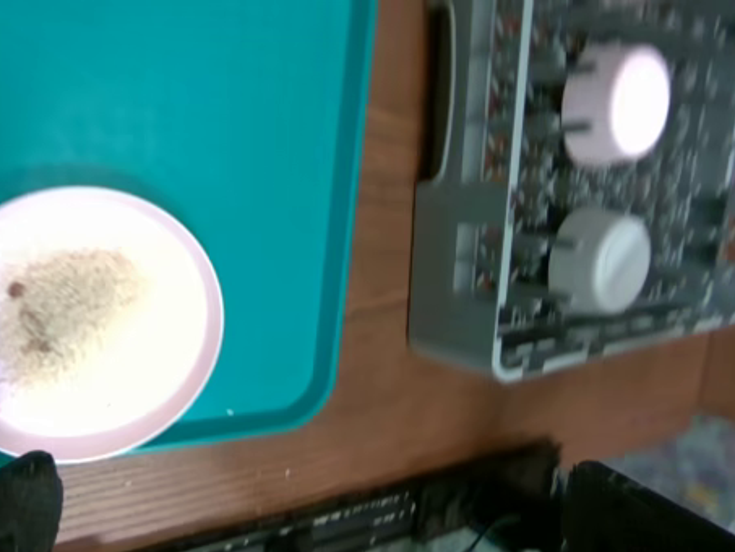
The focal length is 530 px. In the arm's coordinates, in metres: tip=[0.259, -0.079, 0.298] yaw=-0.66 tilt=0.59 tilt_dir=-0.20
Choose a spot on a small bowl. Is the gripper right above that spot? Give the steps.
Small bowl: pixel (70, 317)
Going straight down, the gripper lands at: (78, 262)
Offset right in the picture ≈ -0.008 m
Offset up in the picture ≈ -0.034 m
Picture right, in the arm's axes = (cos(yaw), sin(yaw)) = (cos(-0.66), sin(-0.66)) = (0.790, -0.613)
Picture up, in the arm's axes = (-sin(yaw), cos(yaw)) = (0.613, 0.790)
Move = offset right * picture right + offset up * picture up = -0.008 * (0.790, -0.613) + (-0.034) * (0.613, 0.790) = (-0.027, -0.022) m
New position = tip + move = (0.259, -0.079) + (-0.027, -0.022) = (0.232, -0.101) m
Distance to move = sqrt((-0.027)^2 + (-0.022)^2) = 0.035 m
Lined up (within 0.02 m)? 0.035 >= 0.02, so no
